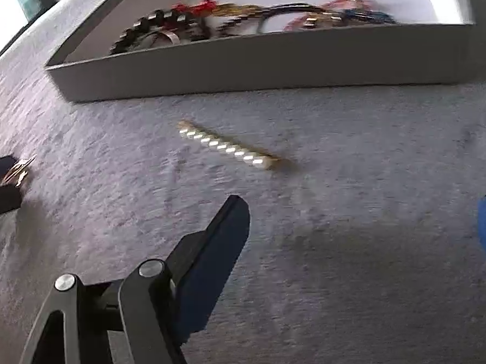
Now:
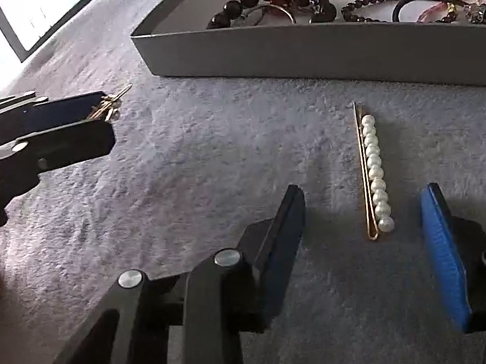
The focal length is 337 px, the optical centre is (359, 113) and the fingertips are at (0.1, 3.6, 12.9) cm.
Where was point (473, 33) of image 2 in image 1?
[323, 36]
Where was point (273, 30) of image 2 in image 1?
[156, 52]
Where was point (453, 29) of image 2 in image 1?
[304, 35]
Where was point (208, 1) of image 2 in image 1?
[114, 30]
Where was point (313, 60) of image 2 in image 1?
[186, 77]
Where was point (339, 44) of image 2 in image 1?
[207, 59]
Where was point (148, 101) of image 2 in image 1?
[61, 126]
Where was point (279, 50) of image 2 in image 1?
[160, 70]
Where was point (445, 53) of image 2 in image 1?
[300, 58]
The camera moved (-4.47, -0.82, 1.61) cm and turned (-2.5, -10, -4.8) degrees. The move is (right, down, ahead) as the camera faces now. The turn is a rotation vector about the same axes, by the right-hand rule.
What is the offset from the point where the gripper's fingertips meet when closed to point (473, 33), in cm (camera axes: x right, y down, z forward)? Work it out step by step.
Same point in image 1: (323, 36)
Lens distortion: too large to triangulate
Depth by eye ~ 13.8 cm
Right of the camera ~ 5.0 cm
Down from the camera ~ -3.5 cm
Offset = (right, down, depth) - fingertips = (5.0, -3.5, 13.8) - (0.1, 3.6, 12.9) = (4.9, -7.1, 0.9) cm
Would closing now pinch that exact spot? no
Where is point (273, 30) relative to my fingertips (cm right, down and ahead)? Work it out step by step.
Same point in image 1: (156, 52)
Lens distortion: too large to triangulate
Depth by eye ~ 15.8 cm
Right of the camera ~ -4.2 cm
Down from the camera ~ -4.1 cm
Offset = (right, down, depth) - fingertips = (-4.2, -4.1, 15.8) - (0.1, 3.6, 12.9) = (-4.3, -7.7, 2.9) cm
Would closing now pinch that exact spot? no
